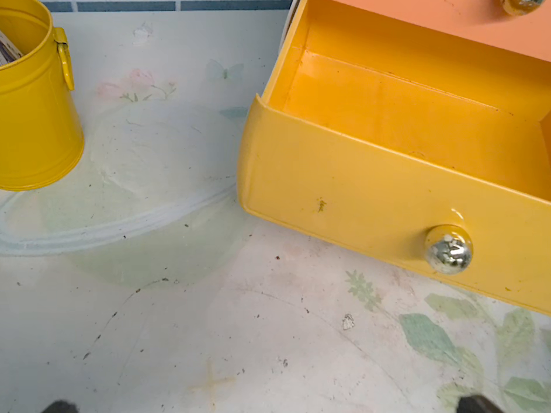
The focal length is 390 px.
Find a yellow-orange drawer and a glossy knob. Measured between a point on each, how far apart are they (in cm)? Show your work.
Yellow-orange drawer: pixel (411, 128), depth: about 29.7 cm
Glossy knob: pixel (446, 240), depth: about 18.7 cm
Gap in the image plane: about 6.7 cm
Depth gap = 29.7 - 18.7 = 11.0 cm
Straight-line distance = sqrt(gap in the image plane^2 + depth gap^2) = sqrt(6.7^2 + 11.0^2) = 12.9 cm
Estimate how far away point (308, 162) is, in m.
0.191
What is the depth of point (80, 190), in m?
0.341
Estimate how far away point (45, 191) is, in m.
0.335
